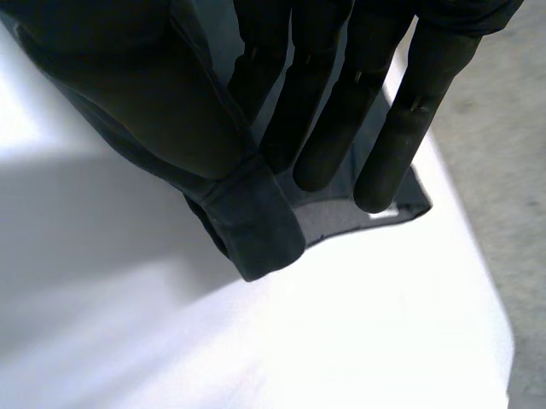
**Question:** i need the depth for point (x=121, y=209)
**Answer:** About 18.4cm.

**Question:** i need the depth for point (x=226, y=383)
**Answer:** About 19.4cm.

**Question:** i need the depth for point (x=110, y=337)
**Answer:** About 16.1cm.

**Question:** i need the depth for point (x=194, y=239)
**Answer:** About 21.0cm.

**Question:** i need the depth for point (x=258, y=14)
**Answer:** About 11.5cm.

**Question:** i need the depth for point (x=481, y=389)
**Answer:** About 43.2cm.

